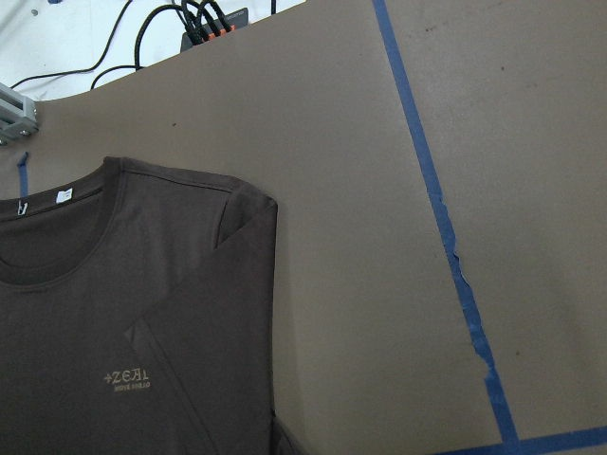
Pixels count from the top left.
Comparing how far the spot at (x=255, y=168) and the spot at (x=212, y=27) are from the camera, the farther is the spot at (x=212, y=27).
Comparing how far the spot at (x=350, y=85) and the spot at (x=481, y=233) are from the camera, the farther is the spot at (x=350, y=85).
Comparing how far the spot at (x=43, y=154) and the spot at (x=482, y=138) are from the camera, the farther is the spot at (x=43, y=154).
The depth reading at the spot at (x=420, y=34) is 374 millimetres.
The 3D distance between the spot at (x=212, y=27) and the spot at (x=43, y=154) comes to 239 millimetres.
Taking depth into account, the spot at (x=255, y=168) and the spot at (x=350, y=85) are 110 millimetres apart.
